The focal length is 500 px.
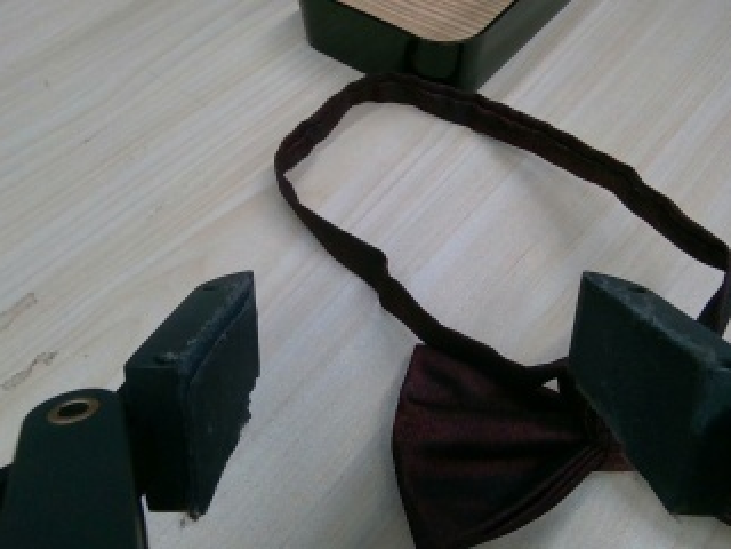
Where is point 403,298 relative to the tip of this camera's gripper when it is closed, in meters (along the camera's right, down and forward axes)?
(0.000, 0.001, 0.048)

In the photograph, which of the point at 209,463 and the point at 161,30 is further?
the point at 161,30

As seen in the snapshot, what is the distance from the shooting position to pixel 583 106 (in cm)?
20.7

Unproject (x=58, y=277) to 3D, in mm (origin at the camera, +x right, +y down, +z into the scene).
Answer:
(-112, 1, 180)

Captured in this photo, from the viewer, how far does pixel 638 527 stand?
0.411 ft

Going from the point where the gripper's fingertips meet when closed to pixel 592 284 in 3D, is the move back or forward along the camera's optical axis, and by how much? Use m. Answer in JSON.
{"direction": "back", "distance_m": 0.022}

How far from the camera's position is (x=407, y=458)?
131mm

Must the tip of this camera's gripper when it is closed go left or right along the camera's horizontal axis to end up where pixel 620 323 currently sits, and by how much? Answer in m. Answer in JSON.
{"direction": "right", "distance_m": 0.031}

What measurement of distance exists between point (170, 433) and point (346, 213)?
125 millimetres

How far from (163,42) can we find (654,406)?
26.8cm

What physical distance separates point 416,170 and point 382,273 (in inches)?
2.02

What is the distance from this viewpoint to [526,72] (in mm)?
220

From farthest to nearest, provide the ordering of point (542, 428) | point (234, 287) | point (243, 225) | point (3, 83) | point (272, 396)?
point (3, 83) → point (243, 225) → point (272, 396) → point (542, 428) → point (234, 287)

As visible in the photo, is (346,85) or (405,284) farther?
(346,85)

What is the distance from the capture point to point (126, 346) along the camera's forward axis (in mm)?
163

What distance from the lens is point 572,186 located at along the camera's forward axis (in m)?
0.185

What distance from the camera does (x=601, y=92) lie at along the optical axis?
0.690 ft

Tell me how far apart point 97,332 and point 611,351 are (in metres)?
0.156

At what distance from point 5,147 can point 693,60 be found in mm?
308

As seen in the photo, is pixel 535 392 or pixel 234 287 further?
pixel 535 392

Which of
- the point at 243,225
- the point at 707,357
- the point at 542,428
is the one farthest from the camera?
the point at 243,225

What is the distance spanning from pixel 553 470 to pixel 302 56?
206 mm

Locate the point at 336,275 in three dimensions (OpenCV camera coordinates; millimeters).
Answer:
(-10, 0, 171)

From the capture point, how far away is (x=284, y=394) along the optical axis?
5.93 inches

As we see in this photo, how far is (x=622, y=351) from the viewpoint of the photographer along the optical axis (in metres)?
0.082

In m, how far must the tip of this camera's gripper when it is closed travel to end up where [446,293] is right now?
0.055

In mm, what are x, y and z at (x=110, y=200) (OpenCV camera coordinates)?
(-102, -30, 198)
